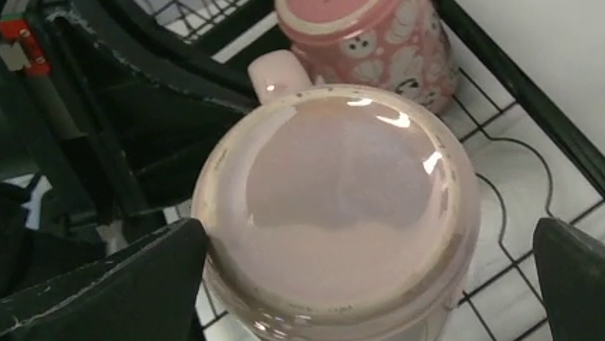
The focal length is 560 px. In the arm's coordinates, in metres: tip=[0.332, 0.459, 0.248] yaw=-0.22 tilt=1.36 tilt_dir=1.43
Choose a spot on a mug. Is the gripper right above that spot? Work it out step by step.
Mug: pixel (337, 203)
Going straight down, the gripper lands at: (375, 236)
Gap right in the image ≈ -0.011 m
Gap up in the image ≈ 0.011 m
Image right, in the arm's axes = (cos(yaw), sin(yaw)) = (cos(-0.22), sin(-0.22)) = (0.976, -0.218)
Image up, in the arm's axes = (-sin(yaw), cos(yaw)) = (0.218, 0.976)
Move = gap right · image right + gap up · image up = -0.011 · (0.976, -0.218) + 0.011 · (0.218, 0.976) = (-0.008, 0.013) m
Goal = tip + move = (0.332, 0.459) + (-0.008, 0.013) = (0.324, 0.472) m
Distance to move = √((-0.008)² + 0.013²) = 0.015 m
Lined up (within 0.02 m)? 0.015 < 0.02, so yes
